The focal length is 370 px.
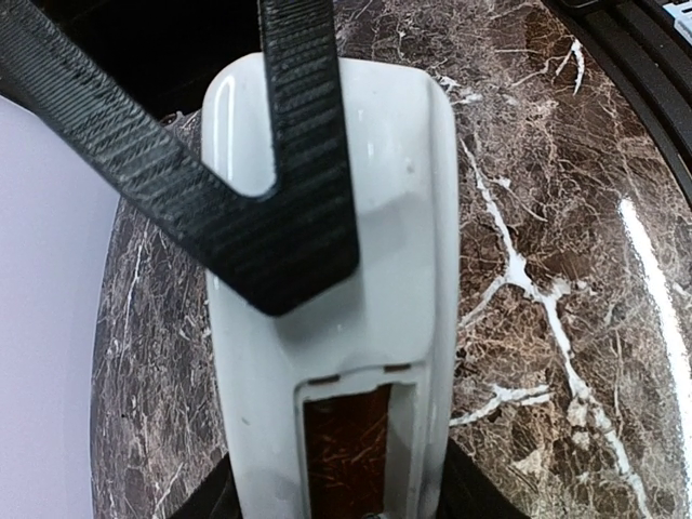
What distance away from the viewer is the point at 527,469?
0.15 meters

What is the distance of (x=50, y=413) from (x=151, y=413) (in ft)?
0.88

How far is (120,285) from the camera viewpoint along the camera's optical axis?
48.9 cm

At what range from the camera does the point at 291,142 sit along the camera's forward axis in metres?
0.05

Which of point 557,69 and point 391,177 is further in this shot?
point 557,69

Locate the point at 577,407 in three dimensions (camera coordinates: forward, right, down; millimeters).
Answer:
(148, 120, 73)

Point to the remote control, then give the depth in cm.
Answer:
(395, 216), 5.6 cm

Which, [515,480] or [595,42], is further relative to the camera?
[595,42]

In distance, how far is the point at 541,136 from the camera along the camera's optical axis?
7.96 inches

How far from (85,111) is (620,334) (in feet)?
0.70

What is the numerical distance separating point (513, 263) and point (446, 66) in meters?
0.17

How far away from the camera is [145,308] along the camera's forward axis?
0.42m

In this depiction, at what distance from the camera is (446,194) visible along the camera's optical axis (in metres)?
0.06

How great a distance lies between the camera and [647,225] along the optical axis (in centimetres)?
15.1

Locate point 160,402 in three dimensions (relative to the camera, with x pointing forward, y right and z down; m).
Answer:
(0.342, -0.186, 0.149)

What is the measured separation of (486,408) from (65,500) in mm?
611

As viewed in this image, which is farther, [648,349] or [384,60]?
[384,60]

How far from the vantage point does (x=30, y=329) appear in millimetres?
444
